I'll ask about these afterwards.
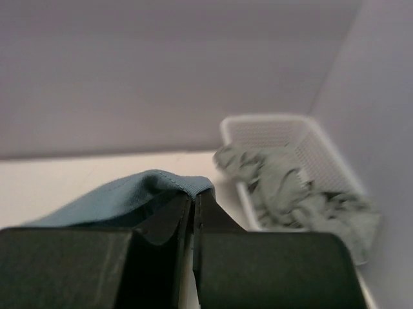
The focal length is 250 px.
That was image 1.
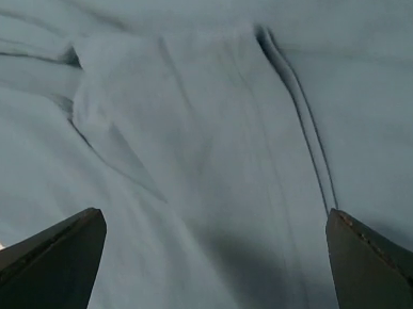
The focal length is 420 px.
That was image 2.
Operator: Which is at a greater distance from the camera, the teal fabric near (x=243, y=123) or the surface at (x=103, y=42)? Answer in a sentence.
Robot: The surface at (x=103, y=42) is deeper.
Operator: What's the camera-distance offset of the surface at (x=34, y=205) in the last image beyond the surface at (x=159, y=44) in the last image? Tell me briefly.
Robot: Approximately 3.2 inches.
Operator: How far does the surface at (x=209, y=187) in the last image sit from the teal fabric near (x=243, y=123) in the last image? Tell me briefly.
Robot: Approximately 1.6 inches.
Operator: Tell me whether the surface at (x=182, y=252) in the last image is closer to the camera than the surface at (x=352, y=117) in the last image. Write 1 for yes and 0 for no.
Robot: 0
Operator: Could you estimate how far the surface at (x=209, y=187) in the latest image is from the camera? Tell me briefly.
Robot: Close to 8.9 inches.
